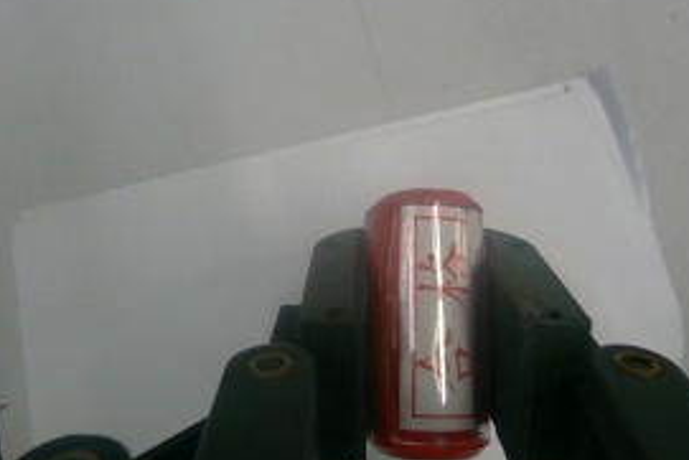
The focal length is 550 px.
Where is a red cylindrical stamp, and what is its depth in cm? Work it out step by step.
Location: (425, 222)
Endpoints: (423, 191), (429, 458)
Span in the image = √((429 - 423)² + (458 - 191)²) = 267 px
Actual span ≈ 4.2 cm
Depth = focal length · actual span / span in the image = 550 · 4.2 / 267 = 8.7 cm
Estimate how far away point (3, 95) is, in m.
0.139
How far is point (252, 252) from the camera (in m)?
0.132
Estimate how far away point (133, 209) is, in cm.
13.4
